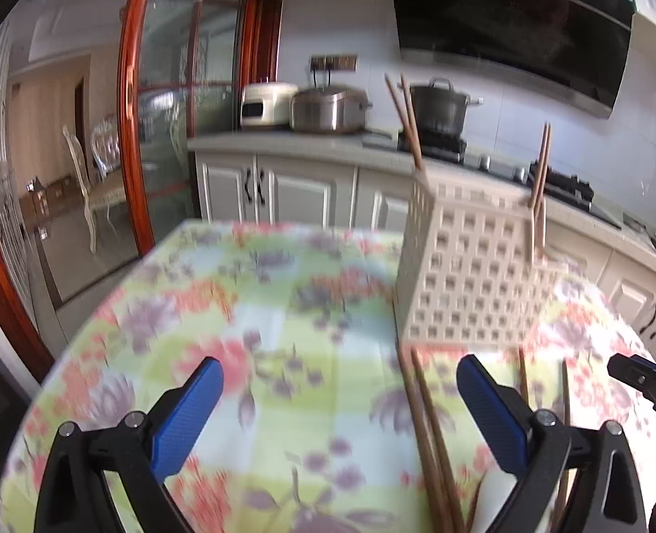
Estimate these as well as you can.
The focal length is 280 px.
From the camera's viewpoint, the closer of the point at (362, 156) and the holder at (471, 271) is the holder at (471, 271).
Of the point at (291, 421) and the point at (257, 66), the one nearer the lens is the point at (291, 421).
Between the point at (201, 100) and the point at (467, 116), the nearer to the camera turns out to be the point at (467, 116).
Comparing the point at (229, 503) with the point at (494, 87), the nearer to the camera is the point at (229, 503).
